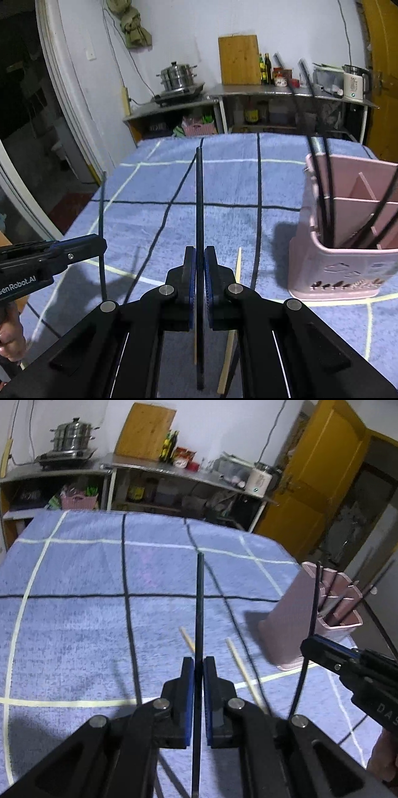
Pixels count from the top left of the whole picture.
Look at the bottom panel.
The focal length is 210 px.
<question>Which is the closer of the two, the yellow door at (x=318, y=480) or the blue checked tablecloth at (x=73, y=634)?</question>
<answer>Going with the blue checked tablecloth.</answer>
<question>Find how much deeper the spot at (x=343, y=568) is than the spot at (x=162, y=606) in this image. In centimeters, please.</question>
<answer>Around 229.2 centimetres deeper.</answer>
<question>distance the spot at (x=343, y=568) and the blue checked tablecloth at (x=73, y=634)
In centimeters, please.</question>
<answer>They're about 340.8 centimetres apart.</answer>
